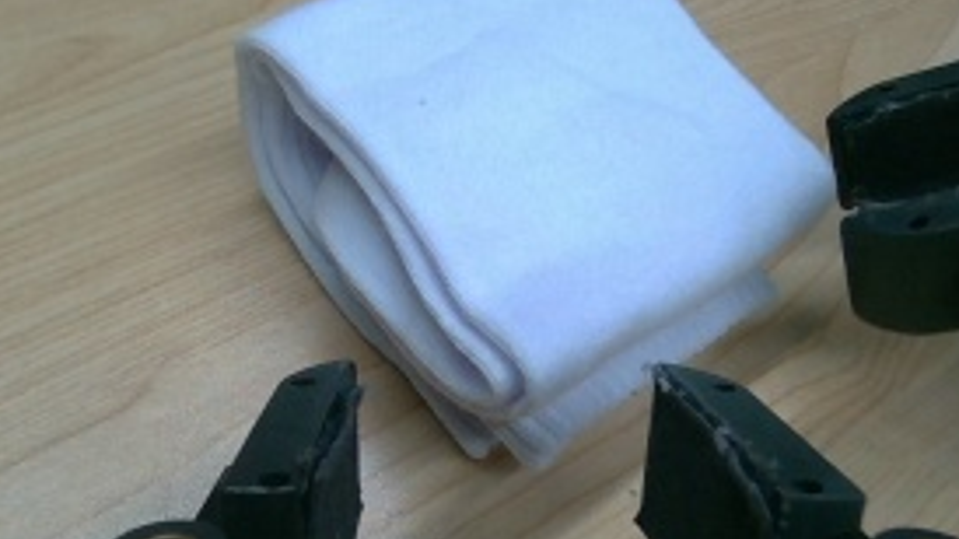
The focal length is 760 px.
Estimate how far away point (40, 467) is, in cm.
12.3
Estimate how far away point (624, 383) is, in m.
0.130
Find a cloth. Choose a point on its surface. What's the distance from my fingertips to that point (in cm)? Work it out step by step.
Where the fingertips would meet: at (495, 432), depth ≈ 11.4 cm
Cloth: at (540, 180), depth ≈ 12.6 cm
Forward = object depth - fingertip depth = 12.6 - 11.4 = 1.2 cm
Right of the fingertips ≈ 0.9 cm
Down from the fingertips ≈ -4.1 cm
Distance = sqrt(forward^2 + right^2 + down^2) = sqrt(1.2^2 + 0.9^2 + (-4.1)^2) = 4.4 cm
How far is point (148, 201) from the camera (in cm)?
15.7
